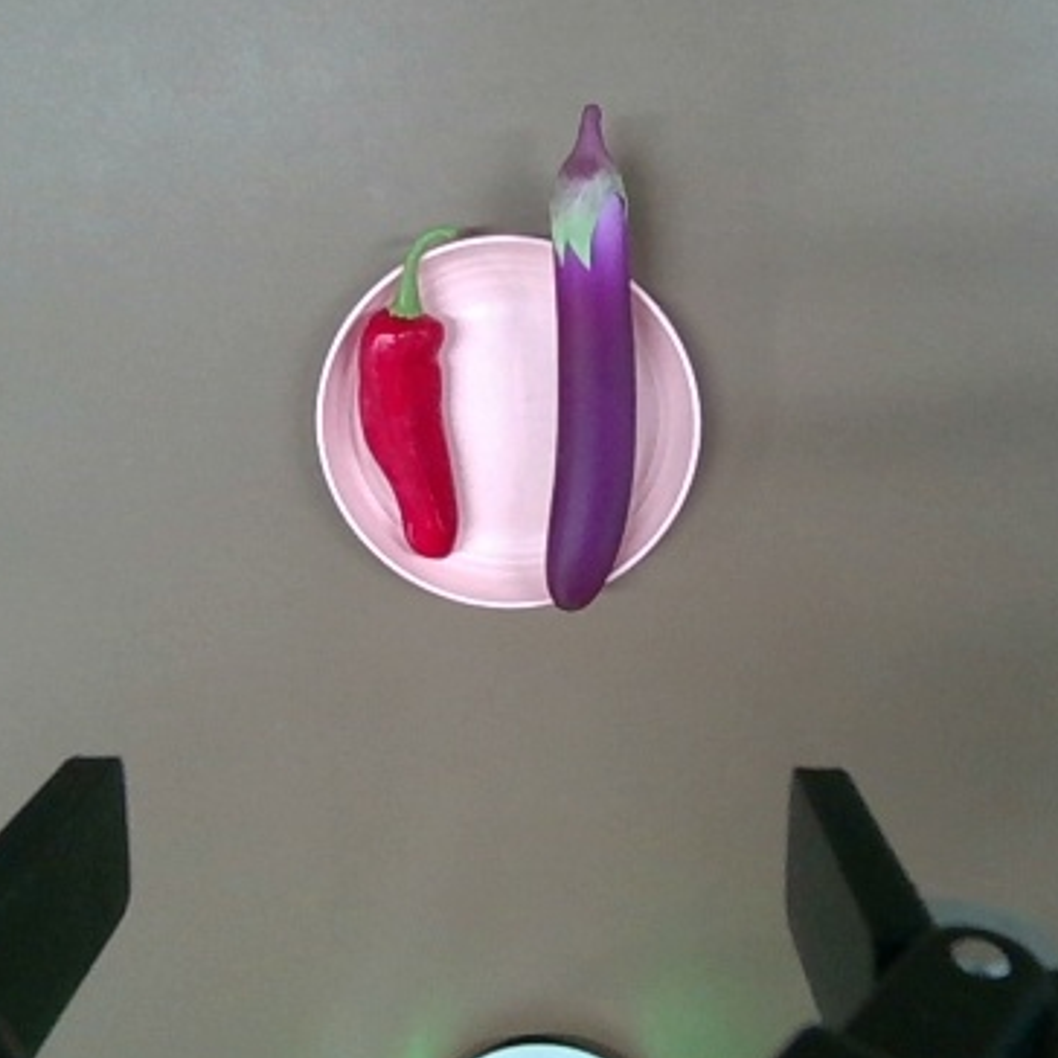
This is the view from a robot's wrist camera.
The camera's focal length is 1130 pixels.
### If a sideways scanning beam hits the eggplant after the chili pepper at pixel (399, 350), is it travelling toward the left or right?
1. left
2. right
2. right

### In a swap of the eggplant and the chili pepper at pixel (399, 350), is the eggplant's trip across the image toward the right or left?
1. left
2. right
1. left

